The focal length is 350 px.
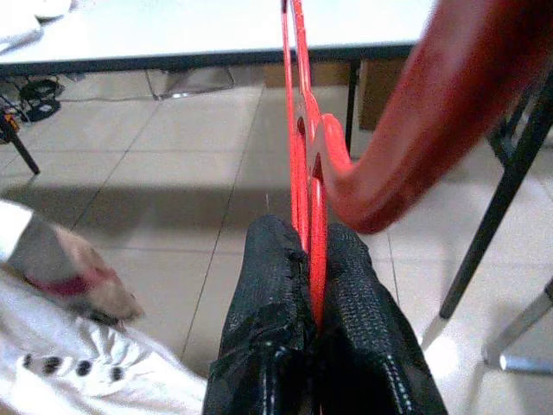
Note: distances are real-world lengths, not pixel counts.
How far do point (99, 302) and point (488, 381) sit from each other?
2.894 feet

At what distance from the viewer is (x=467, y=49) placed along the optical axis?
0.040m

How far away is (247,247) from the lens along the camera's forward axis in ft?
0.252

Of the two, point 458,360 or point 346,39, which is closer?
point 346,39

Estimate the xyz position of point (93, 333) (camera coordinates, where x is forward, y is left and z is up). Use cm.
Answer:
(33.8, 17.7, -12.5)

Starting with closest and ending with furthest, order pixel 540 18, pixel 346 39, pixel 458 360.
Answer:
pixel 540 18 → pixel 346 39 → pixel 458 360

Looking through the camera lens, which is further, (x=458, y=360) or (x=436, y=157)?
(x=458, y=360)

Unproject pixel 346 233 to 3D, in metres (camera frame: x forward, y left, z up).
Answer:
(0.077, -0.015, -0.006)

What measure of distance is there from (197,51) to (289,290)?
444 millimetres

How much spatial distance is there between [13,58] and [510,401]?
113.6 cm

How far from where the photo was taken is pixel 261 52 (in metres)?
0.424

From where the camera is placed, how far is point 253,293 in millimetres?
62

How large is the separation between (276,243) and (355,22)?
48.3 cm

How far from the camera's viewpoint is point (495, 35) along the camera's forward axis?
0.039 meters

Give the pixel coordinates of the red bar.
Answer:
(303,164)

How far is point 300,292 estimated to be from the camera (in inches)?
2.42

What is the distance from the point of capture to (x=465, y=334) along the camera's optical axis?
88.8cm

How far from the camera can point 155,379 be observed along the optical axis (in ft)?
1.211
